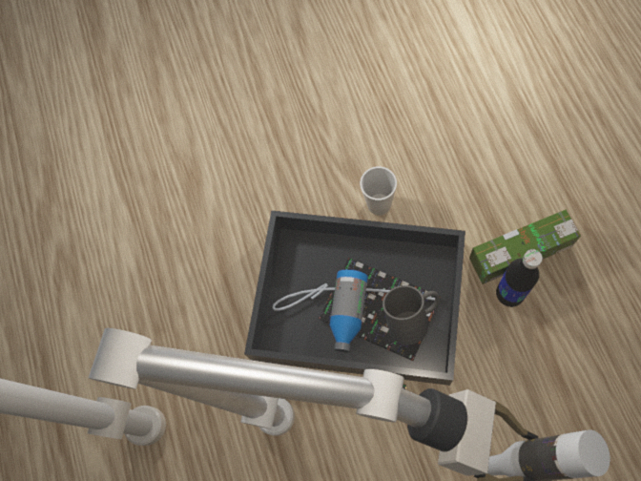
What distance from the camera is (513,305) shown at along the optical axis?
4.320 ft

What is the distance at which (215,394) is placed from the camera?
95.7 centimetres

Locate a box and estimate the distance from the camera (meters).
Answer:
[519, 241], 1.300 meters

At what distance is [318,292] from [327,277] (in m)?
0.045

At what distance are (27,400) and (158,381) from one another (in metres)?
0.256

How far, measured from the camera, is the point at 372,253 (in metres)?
1.393

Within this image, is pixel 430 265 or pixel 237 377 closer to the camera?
pixel 237 377

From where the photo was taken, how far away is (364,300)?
1.347 meters

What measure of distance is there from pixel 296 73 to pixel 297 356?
68.9 centimetres

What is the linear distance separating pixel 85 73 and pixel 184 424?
2.874 ft

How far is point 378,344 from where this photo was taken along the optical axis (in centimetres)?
131.3

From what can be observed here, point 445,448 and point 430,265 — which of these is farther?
point 430,265

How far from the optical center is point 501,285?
4.187 feet

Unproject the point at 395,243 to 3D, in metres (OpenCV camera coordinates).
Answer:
(0.159, 0.007, 1.395)

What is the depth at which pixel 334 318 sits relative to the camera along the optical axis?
1.279m

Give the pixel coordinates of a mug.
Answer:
(405,307)

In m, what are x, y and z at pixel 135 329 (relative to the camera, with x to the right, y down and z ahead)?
(-0.381, 0.185, 1.392)

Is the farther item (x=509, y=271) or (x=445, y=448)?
(x=509, y=271)

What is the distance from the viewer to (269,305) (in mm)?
1377

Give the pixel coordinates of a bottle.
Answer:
[519,279]
